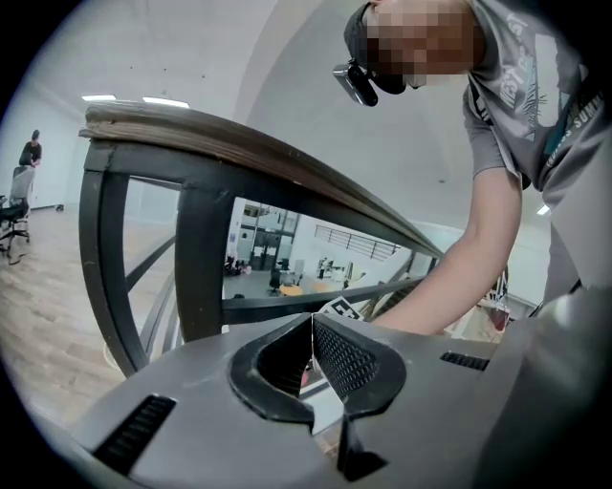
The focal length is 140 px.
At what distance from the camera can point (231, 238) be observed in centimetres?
740.2

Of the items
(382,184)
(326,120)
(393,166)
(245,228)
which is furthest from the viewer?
(245,228)

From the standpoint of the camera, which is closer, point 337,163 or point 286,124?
point 286,124

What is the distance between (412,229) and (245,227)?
28.211 feet

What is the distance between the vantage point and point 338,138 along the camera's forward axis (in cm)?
380.7

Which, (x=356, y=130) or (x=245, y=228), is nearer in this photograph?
(x=356, y=130)

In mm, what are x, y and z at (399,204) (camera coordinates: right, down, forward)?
(4025, -1777, 5892)

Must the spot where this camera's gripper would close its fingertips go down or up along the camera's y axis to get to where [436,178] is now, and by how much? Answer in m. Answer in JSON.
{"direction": "up", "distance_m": 2.313}

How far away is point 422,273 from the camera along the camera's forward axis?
5.74m

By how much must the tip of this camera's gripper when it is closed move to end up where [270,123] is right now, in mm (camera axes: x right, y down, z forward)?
(-1246, -3726, 3473)

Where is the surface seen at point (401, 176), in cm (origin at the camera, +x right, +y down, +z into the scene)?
(341.2, -256.2, 467.0)

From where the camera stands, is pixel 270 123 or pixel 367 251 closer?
pixel 270 123

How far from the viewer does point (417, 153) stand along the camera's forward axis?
3.17m

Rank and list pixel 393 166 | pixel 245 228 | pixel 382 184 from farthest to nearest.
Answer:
pixel 245 228
pixel 382 184
pixel 393 166

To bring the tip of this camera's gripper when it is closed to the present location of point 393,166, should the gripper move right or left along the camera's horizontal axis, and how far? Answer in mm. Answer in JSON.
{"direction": "right", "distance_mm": 2854}

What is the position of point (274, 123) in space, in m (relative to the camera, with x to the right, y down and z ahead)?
(-1.080, -3.630, 3.561)

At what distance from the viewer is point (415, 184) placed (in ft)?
15.67

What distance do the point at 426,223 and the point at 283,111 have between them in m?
6.33

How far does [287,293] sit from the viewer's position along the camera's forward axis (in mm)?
5750

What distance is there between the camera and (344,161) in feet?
16.52

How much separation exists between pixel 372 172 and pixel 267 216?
20.556ft

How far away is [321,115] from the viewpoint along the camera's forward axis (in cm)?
295.6

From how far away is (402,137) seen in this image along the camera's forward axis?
284.7 centimetres

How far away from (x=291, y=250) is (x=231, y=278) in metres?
4.37

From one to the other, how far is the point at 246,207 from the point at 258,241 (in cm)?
214.2

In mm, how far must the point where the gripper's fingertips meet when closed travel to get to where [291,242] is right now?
9952

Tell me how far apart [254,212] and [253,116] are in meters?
5.46
